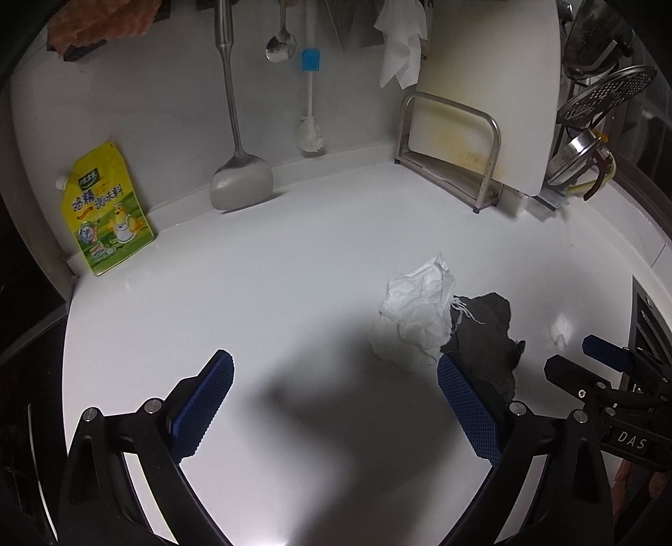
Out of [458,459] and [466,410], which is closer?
[466,410]

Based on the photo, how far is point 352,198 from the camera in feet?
1.298

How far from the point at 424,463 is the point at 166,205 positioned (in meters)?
0.451

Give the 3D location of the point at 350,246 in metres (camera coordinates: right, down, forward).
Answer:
(0.017, -0.042, 0.315)

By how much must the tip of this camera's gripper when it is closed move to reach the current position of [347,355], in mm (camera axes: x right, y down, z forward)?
(11, 30, 87)

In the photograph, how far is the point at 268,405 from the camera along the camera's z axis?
0.607 ft

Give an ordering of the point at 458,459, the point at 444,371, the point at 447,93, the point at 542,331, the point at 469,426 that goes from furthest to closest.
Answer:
the point at 447,93 > the point at 542,331 > the point at 458,459 > the point at 444,371 > the point at 469,426

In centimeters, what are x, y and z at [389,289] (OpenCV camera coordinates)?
(5.0, 0.8, 24.1)

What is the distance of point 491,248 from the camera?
32.1 cm

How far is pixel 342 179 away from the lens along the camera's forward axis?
440mm

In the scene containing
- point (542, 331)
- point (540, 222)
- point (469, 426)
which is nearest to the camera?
point (469, 426)

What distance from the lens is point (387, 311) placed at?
8.90 inches

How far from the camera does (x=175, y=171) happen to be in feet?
0.993

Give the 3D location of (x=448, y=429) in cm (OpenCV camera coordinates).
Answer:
(9.2, 12.1, 16.9)

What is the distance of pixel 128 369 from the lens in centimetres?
19.0

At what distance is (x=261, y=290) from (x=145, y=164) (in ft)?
0.867

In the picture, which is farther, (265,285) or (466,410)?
(265,285)

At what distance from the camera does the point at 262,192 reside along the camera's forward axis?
0.358 meters

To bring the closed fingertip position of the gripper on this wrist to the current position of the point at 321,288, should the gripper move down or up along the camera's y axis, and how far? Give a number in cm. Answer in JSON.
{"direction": "up", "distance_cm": 2.7}

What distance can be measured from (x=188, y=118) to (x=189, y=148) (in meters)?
0.047

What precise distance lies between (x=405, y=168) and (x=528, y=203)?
0.887 feet

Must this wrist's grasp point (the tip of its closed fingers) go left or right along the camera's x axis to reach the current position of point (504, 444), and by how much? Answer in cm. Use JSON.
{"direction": "right", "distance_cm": 5.0}

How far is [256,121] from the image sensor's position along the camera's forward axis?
32.2 centimetres

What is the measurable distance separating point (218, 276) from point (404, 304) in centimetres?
20.8

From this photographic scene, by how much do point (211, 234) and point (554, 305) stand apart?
488 mm

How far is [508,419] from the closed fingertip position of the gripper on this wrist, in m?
0.090

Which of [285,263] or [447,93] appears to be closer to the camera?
[285,263]
